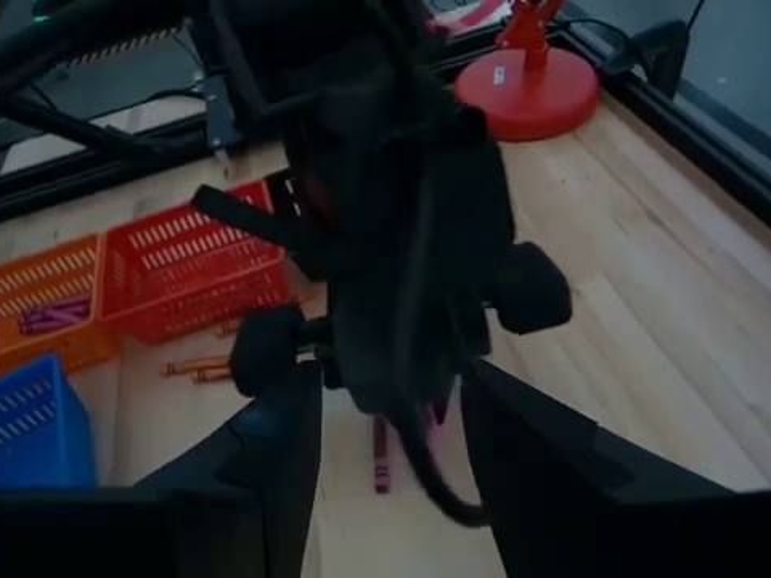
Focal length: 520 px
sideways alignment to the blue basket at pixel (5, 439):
0.270 m to the left
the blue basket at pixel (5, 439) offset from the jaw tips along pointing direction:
0.234 m
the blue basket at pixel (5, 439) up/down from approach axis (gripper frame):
0.190 m down
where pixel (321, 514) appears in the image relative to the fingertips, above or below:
below
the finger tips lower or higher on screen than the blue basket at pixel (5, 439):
higher
